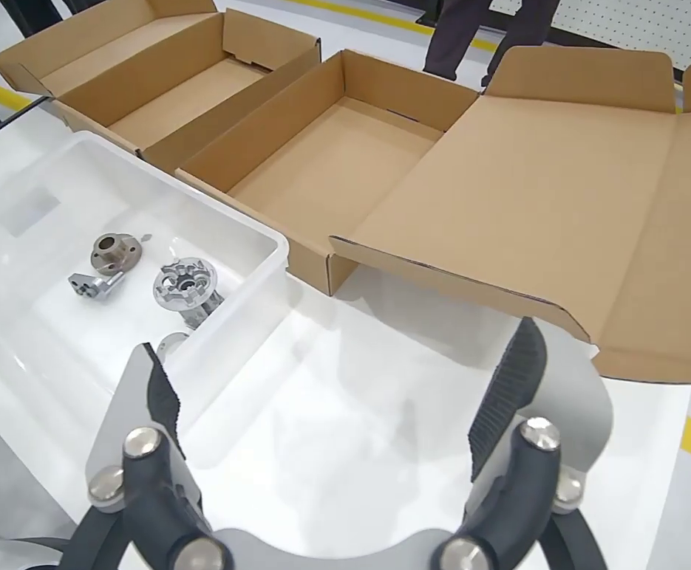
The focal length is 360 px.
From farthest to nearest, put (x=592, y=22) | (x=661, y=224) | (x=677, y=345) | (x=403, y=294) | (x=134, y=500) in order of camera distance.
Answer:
(x=592, y=22) > (x=403, y=294) > (x=661, y=224) > (x=677, y=345) > (x=134, y=500)

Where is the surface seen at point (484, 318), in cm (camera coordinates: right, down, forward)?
(13.3, 3.4, 33.8)

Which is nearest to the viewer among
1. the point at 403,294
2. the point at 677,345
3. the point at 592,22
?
the point at 677,345

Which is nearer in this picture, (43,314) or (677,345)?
(677,345)

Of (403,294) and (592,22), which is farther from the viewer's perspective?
(592,22)

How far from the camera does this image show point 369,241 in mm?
306

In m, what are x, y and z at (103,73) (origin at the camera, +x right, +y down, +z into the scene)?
(-0.346, -0.302, 0.505)

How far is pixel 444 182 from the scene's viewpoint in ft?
1.104

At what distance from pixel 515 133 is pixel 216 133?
360 mm

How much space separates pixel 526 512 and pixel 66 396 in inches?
15.16

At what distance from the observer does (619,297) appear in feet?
0.709

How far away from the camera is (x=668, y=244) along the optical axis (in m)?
0.225

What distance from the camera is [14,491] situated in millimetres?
778

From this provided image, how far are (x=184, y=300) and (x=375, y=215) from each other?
0.183 meters

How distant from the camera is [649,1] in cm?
127.6

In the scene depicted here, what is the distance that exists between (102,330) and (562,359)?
40.0cm

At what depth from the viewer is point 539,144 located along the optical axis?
0.342 meters

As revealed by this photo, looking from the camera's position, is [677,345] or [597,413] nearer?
[597,413]

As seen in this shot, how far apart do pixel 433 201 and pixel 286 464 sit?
256mm

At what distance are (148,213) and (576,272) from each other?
0.444 m

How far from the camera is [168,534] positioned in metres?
0.062

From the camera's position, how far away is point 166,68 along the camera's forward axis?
0.566 metres

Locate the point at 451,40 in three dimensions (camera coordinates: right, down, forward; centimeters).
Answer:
(37.0, -85.5, 124.2)
